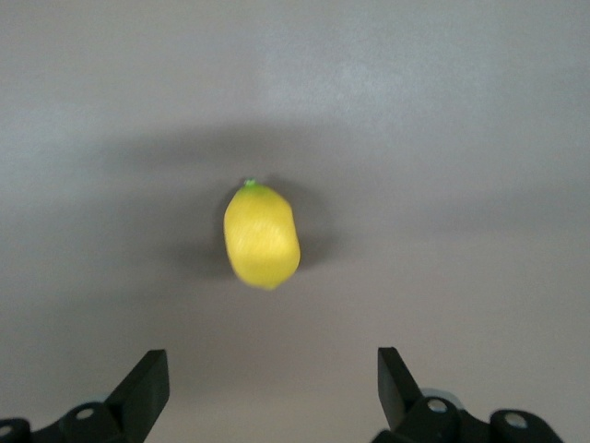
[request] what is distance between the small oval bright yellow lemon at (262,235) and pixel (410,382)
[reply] 186 mm.
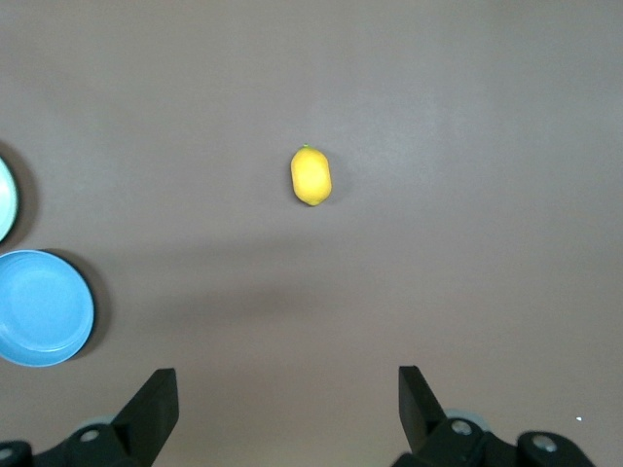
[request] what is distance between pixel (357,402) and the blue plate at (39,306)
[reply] 571 mm.
